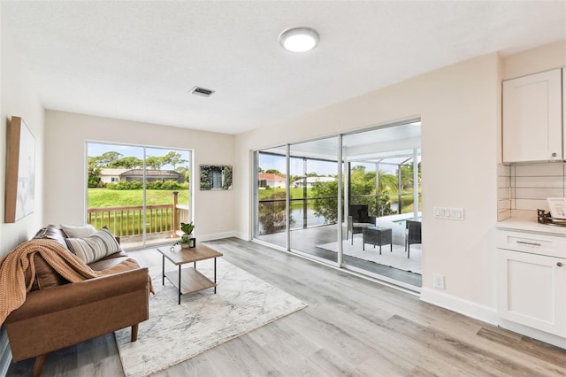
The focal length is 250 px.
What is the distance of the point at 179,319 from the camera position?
247cm

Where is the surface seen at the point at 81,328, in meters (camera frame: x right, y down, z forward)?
(-1.42, 0.99, 1.79)

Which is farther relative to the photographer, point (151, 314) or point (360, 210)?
point (360, 210)

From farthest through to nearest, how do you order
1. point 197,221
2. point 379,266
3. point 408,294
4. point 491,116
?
point 197,221 → point 379,266 → point 408,294 → point 491,116

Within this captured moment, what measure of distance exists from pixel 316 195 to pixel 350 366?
291 cm

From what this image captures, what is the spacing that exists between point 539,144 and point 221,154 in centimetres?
533

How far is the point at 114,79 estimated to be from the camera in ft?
9.65

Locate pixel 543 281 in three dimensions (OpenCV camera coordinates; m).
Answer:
(2.09, 0.75, 2.04)

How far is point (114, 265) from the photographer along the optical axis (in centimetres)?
264

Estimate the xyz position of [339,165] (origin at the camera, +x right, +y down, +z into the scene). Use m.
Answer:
(0.86, -0.35, 3.89)

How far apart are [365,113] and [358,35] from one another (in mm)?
1420

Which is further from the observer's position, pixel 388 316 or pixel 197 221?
pixel 197 221

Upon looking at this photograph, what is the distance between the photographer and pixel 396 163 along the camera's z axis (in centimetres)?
357

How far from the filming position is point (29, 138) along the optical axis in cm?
252

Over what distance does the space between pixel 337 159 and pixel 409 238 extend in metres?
1.53

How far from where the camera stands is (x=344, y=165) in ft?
13.0

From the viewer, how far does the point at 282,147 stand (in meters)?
5.03

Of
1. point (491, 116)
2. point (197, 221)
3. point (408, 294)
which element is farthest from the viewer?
point (197, 221)

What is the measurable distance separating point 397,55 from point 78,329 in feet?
11.2

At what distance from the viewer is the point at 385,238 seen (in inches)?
152

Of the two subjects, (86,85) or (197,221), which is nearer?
(86,85)

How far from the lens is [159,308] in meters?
2.67

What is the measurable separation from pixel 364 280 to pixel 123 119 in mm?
4940
